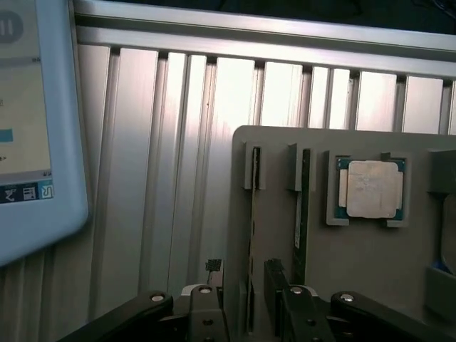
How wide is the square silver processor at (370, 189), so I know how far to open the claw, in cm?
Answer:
I'd say 3.9cm.
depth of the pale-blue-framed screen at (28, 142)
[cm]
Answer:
The depth is 19.5cm.
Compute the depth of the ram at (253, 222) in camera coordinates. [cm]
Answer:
The depth is 21.7cm.
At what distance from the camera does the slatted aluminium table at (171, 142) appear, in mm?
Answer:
It's 229mm away.
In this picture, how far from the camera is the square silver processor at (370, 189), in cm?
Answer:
Looks like 21.1cm.
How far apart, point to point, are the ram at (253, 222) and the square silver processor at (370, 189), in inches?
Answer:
That's roughly 3.6in.
